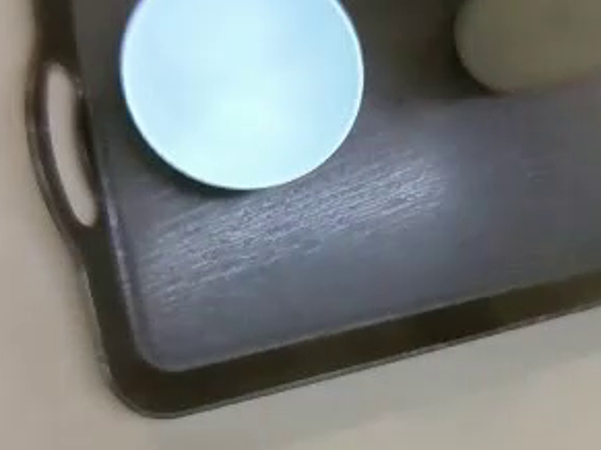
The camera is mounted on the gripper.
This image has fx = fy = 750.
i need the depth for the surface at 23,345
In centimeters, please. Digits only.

36.1

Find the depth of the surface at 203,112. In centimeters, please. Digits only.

35.4

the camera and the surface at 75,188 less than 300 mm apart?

No.

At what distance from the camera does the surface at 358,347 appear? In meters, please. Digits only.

0.393

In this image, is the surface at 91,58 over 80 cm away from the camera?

No.

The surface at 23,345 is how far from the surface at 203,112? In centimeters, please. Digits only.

14.7

